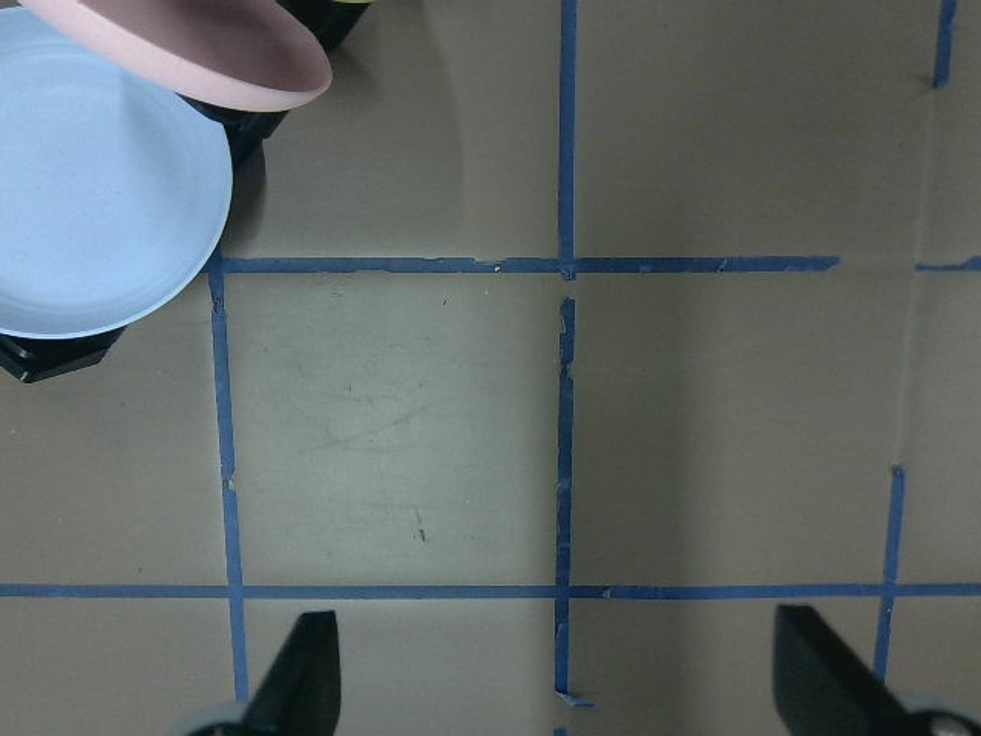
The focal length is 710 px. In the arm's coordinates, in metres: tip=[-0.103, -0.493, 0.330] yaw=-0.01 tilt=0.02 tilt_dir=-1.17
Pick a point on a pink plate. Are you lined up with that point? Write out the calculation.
Pink plate: at (239, 54)
Going straight down, the gripper lands at: (511, 388)
Gap right in the picture ≈ -0.141 m
Gap up in the picture ≈ 0.198 m
Picture right, in the arm's axes = (cos(yaw), sin(yaw)) = (cos(-0.01), sin(-0.01)) = (1.000, -0.010)
Picture up, in the arm's axes = (-sin(yaw), cos(yaw)) = (0.010, 1.000)
Move = gap right · picture right + gap up · picture up = -0.141 · (1.000, -0.010) + 0.198 · (0.010, 1.000) = (-0.139, 0.199) m
Target = tip + move = (-0.103, -0.493) + (-0.139, 0.199) = (-0.242, -0.294) m
Distance to move = √((-0.139)² + 0.199²) = 0.243 m
Lined up (within 0.02 m)? 0.243 ≥ 0.02, so no
